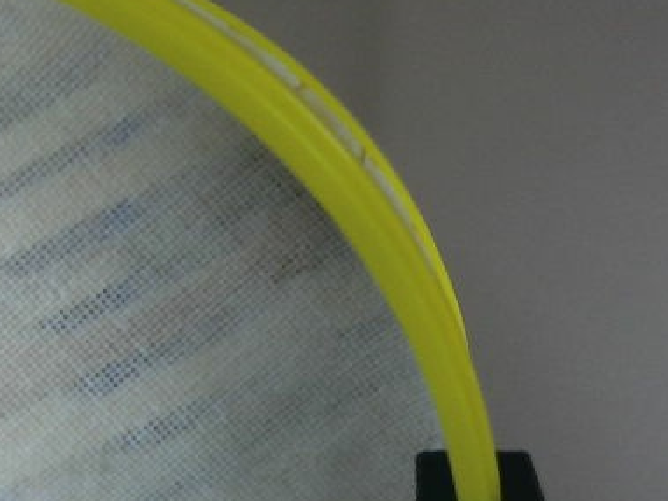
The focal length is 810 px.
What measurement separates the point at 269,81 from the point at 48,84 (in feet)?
0.188

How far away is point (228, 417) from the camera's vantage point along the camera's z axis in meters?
0.169

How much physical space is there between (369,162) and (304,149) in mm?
13

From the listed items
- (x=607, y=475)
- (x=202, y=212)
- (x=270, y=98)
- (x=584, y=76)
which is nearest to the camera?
(x=270, y=98)

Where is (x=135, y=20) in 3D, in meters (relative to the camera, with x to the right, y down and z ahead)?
(-0.026, -0.031, 0.110)

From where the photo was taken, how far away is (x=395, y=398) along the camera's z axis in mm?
157

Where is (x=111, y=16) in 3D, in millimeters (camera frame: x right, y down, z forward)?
(-30, -32, 112)

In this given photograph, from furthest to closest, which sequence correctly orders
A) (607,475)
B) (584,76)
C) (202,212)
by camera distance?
(607,475)
(584,76)
(202,212)

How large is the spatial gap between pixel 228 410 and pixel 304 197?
4.8 centimetres

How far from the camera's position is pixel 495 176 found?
0.264m

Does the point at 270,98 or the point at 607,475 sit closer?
the point at 270,98

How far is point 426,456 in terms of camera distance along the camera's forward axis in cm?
15.8

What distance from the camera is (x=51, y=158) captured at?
6.21 inches

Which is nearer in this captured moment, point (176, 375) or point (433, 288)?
point (433, 288)

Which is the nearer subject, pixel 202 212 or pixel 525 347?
pixel 202 212

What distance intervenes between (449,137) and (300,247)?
122 mm

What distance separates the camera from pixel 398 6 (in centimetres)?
25.6

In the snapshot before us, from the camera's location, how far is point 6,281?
0.545 feet

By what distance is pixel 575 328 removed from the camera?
271 mm

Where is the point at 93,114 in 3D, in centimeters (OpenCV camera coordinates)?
(-4.4, -2.5, 15.3)

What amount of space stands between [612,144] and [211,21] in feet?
0.592

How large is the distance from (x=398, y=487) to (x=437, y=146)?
0.132 metres

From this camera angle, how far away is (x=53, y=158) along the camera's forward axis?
158mm
